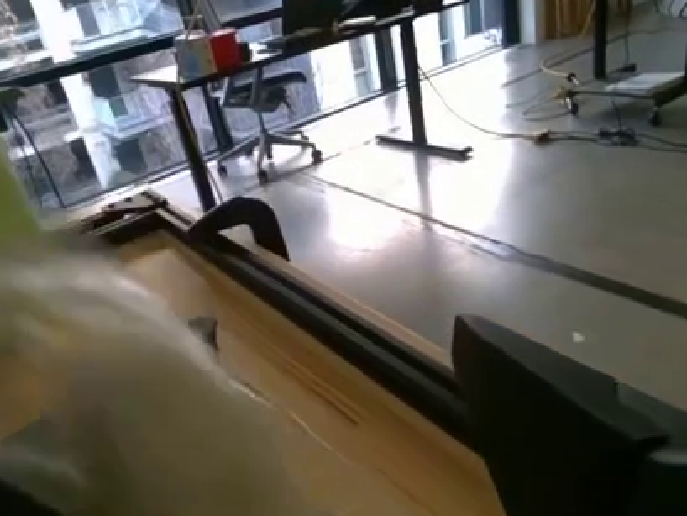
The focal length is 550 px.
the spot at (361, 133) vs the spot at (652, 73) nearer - The spot at (652, 73)
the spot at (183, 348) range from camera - 0.09 m
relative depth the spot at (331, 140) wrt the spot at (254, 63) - 1.48 m
